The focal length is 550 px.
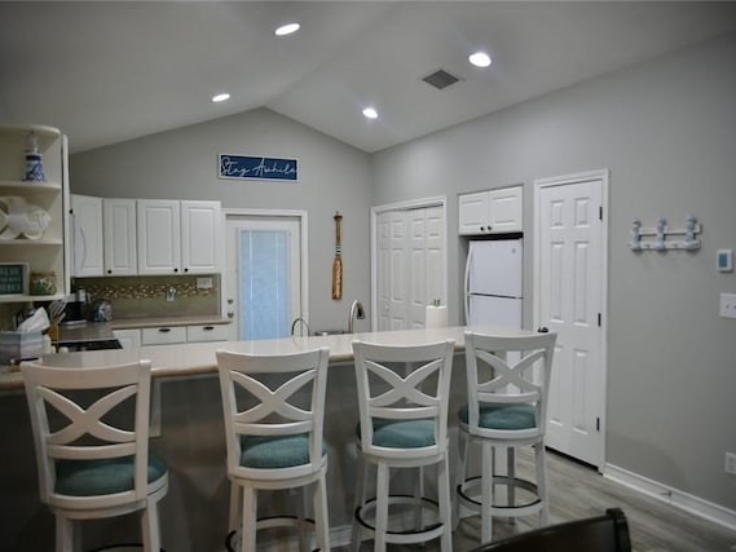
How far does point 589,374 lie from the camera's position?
3.88 meters

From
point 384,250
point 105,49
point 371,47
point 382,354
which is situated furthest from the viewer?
point 384,250

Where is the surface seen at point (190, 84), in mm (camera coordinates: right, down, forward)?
(-1319, -1424, 4099)

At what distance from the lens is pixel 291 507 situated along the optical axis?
267 centimetres

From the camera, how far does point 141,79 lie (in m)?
3.54

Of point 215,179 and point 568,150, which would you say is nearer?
point 568,150

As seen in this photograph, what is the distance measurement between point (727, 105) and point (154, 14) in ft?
9.86

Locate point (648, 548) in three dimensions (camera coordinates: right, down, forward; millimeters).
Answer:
(1425, 1386, 2817)

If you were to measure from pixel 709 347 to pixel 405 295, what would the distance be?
11.1 ft

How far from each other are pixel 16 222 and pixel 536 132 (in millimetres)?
3529

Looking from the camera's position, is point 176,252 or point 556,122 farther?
point 176,252

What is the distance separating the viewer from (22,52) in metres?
2.52

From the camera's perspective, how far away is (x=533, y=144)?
14.2 feet

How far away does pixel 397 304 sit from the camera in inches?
248

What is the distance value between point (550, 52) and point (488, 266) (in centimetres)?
182

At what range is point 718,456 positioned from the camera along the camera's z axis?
3.11 metres

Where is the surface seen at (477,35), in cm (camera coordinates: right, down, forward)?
(74, -162, 373)

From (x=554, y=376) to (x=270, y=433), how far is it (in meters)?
2.77

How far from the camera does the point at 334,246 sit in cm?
665

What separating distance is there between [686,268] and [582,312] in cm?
82

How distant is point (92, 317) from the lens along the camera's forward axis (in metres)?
5.40

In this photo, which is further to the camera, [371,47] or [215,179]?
[215,179]

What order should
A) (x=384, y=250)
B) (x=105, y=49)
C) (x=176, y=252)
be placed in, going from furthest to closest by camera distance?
1. (x=384, y=250)
2. (x=176, y=252)
3. (x=105, y=49)
